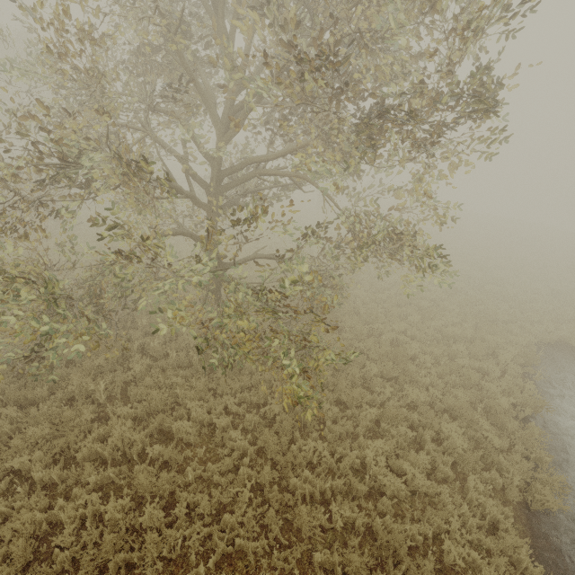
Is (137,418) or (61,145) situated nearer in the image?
(61,145)

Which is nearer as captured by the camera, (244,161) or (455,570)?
(455,570)

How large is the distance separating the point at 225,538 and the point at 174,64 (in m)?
11.6

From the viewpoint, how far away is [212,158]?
753cm

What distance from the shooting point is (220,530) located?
5.38 m

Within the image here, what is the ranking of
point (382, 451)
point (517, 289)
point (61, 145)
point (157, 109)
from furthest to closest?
point (517, 289)
point (157, 109)
point (382, 451)
point (61, 145)

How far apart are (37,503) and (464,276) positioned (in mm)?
19987

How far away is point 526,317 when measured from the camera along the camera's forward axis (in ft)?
44.9

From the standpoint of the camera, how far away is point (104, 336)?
242 inches

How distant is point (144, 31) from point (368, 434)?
944 cm

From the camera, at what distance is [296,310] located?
5.60 metres

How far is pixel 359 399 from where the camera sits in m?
8.30

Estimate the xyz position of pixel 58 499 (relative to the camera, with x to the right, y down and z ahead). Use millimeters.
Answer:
(-4172, 3861, 5246)

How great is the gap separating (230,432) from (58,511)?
3228mm

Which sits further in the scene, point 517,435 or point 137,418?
point 517,435

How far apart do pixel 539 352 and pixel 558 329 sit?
2.93 meters

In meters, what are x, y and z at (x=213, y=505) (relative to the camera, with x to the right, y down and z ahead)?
(-1.45, 4.26, 5.62)

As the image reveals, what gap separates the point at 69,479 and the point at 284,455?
4400mm

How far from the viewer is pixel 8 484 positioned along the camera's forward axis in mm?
5605

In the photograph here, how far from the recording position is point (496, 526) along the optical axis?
237 inches

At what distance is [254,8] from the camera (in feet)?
18.2

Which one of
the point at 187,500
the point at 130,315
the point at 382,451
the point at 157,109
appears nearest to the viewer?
the point at 187,500
